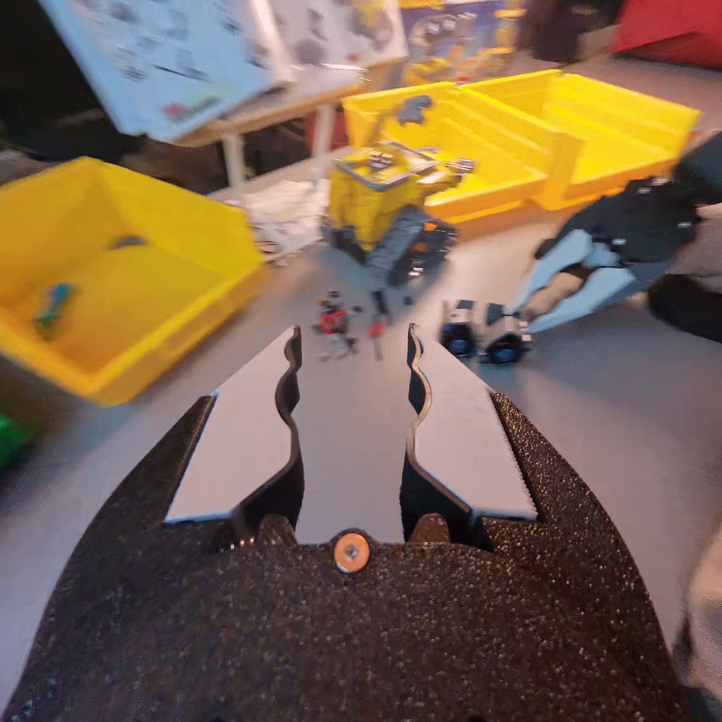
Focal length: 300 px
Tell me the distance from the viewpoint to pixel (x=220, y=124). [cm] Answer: 31.0
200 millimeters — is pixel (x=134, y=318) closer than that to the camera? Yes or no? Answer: No
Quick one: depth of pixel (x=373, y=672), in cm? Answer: 4.0
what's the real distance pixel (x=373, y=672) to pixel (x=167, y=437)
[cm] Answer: 6.8
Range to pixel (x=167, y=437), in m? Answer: 0.079
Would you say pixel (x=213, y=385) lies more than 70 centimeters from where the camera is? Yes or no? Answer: No
